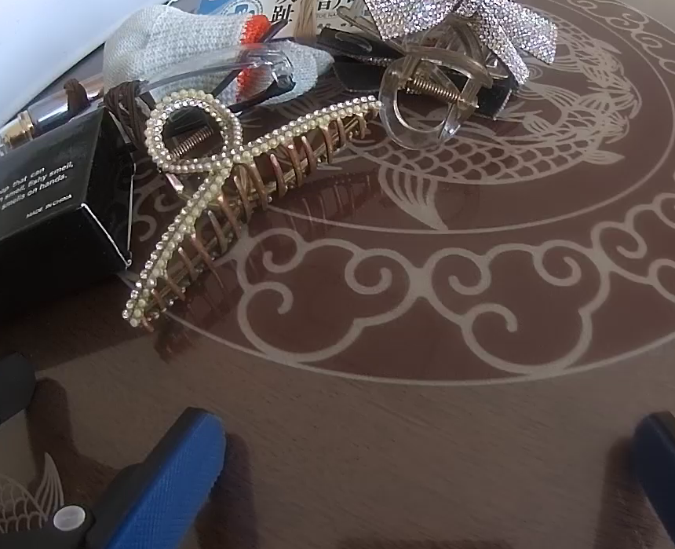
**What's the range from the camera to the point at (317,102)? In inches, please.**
The point at (317,102) sits about 7.8 in away.

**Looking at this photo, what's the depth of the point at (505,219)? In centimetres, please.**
About 14.7 cm from the camera.

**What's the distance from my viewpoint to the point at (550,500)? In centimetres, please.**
9.5 cm from the camera.

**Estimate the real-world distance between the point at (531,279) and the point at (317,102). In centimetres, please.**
About 12.0 cm apart.

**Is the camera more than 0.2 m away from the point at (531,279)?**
no

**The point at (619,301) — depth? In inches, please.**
That's 4.9 in.

